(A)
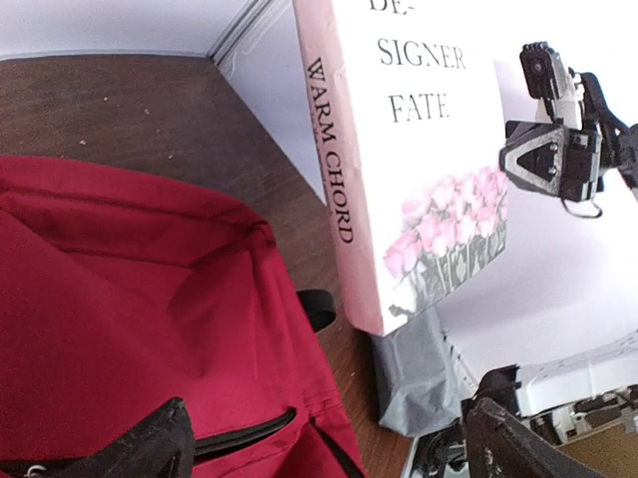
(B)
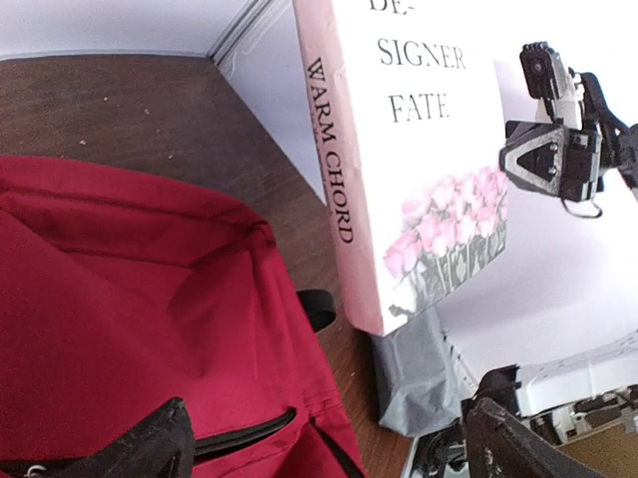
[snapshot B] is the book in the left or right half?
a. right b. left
a.
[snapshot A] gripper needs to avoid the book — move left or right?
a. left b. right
a.
